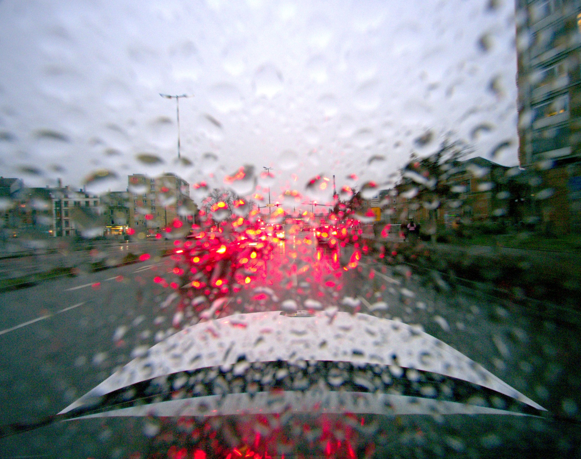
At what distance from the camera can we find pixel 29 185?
26105mm

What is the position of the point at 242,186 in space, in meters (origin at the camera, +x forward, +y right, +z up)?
(38.09, -9.16, 7.28)

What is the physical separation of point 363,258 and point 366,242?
3.53 ft

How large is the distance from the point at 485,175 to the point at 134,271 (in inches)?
2042

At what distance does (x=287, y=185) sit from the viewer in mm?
39026

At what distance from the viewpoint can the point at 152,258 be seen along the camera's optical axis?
38.2ft

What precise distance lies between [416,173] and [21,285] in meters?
12.7

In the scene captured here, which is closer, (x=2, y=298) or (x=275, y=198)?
(x=2, y=298)

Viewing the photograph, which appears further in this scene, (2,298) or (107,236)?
(107,236)

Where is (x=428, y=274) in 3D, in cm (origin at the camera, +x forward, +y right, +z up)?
(716, 442, -150)

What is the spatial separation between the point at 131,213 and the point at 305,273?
94.5 m

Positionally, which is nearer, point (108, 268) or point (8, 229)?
point (108, 268)

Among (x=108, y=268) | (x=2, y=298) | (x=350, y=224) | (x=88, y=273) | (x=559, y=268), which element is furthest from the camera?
(x=350, y=224)

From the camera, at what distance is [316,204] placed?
3929 centimetres

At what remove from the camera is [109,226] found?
3087 inches

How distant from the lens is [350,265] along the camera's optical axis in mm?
14513

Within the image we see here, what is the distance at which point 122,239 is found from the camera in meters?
47.9

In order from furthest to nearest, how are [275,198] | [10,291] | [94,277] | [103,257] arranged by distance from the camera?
[275,198] → [103,257] → [94,277] → [10,291]

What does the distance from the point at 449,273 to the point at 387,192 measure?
8.32m

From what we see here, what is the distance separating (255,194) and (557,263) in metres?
37.2

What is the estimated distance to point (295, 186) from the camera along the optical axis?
1548 inches

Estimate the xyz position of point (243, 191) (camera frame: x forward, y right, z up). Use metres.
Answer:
(38.48, -9.00, 6.47)

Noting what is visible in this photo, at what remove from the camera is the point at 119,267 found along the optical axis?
30.6 ft
